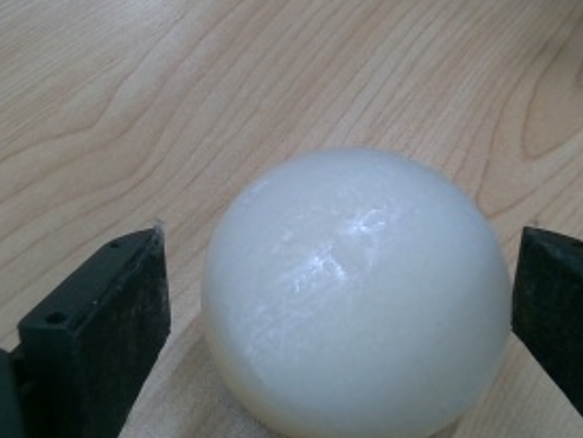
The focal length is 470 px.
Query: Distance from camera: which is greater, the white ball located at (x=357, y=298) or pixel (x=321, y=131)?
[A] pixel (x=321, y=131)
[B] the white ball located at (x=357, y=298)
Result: [A]
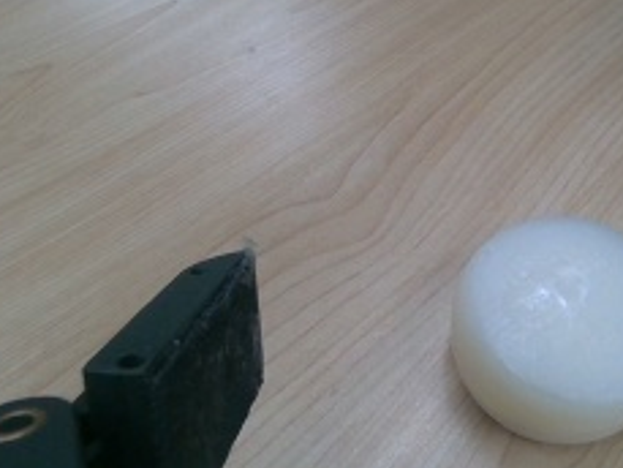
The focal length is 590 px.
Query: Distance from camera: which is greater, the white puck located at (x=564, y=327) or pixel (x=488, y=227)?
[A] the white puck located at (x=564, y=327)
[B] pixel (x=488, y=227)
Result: [B]
